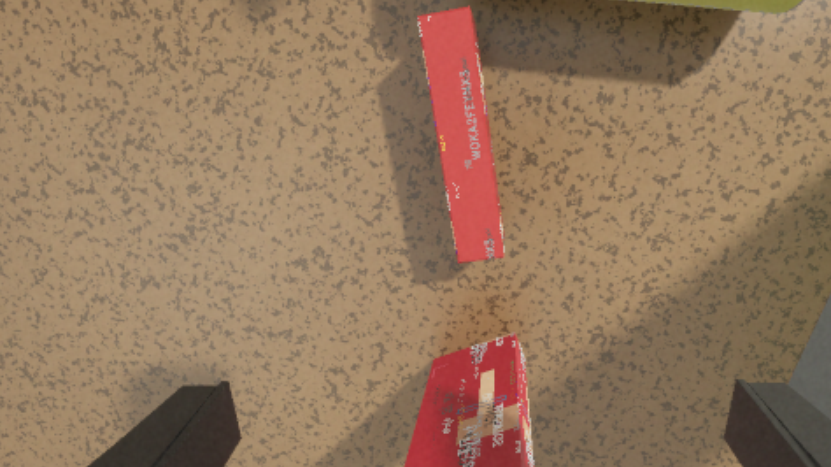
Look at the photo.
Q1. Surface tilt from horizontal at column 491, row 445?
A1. 90 deg

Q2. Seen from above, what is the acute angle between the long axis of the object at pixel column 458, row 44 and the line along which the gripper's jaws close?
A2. 82 deg

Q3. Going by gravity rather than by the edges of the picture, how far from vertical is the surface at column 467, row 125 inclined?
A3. 90 deg

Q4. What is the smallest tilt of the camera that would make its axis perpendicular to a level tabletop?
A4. 16 deg

